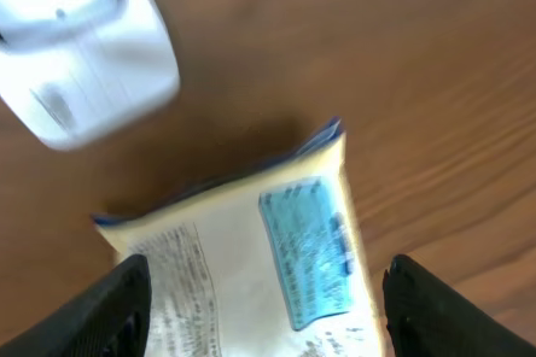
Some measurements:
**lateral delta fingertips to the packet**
0.4 centimetres to the left, approximately.

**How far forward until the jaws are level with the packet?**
5.7 centimetres in the pointing direction.

